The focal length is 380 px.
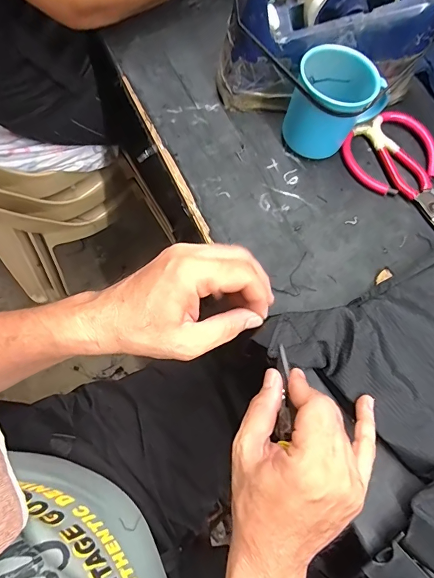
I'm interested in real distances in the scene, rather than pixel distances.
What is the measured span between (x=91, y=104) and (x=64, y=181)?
0.544 ft

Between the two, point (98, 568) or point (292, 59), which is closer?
point (98, 568)

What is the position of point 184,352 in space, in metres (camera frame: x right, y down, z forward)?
(-0.025, 0.049, 0.293)

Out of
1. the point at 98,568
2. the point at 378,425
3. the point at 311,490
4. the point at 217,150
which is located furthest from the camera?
the point at 217,150

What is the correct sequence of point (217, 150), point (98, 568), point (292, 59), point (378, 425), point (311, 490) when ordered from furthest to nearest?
point (217, 150) > point (292, 59) > point (378, 425) > point (98, 568) > point (311, 490)

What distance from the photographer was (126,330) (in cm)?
28.5

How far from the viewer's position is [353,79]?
0.378m

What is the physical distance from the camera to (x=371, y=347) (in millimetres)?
327

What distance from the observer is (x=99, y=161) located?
65.5cm

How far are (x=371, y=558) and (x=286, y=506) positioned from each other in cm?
11.7

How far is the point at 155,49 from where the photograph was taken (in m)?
0.450

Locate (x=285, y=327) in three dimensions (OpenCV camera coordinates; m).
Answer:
(0.062, 0.034, 0.338)

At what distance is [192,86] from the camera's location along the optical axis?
438 millimetres

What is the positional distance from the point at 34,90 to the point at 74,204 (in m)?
0.255

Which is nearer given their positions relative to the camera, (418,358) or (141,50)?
(418,358)

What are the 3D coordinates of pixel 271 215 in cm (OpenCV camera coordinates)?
(5.7, -7.7, 39.5)

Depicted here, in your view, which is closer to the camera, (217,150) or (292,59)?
(292,59)

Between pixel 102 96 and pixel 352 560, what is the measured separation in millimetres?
615

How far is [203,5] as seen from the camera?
1.561ft

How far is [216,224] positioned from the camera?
0.393 m

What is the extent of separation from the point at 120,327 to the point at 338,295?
213 millimetres

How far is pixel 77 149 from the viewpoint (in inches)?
24.25

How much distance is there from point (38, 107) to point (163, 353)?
0.426m
